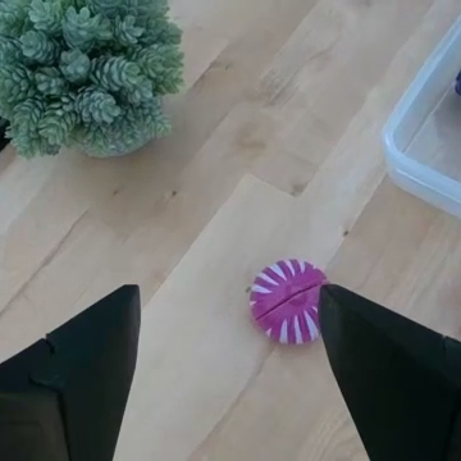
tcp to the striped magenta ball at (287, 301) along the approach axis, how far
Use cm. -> 13.2 cm
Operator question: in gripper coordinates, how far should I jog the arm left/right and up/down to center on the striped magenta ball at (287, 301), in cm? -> right by 4.7 cm and down by 7.2 cm
